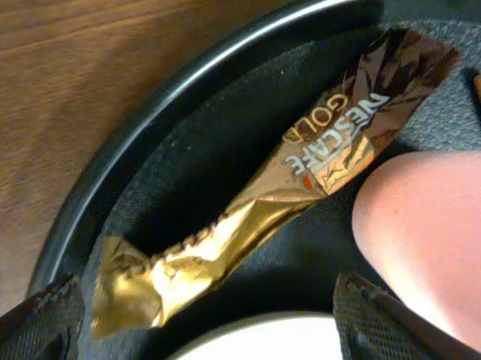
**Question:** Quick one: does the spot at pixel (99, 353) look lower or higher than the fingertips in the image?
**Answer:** The spot at pixel (99, 353) is lower in the image.

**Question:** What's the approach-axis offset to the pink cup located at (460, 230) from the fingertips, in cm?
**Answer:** About 0.9 centimeters.

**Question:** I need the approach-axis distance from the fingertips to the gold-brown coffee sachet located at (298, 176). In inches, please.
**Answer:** 2.1 inches more.

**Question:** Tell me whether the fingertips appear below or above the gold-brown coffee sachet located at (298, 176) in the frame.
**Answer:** In the frame, the fingertips are below the gold-brown coffee sachet located at (298, 176).

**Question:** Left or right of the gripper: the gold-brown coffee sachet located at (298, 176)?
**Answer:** That's right.

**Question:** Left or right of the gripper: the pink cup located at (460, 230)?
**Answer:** For the pink cup located at (460, 230), it's right.

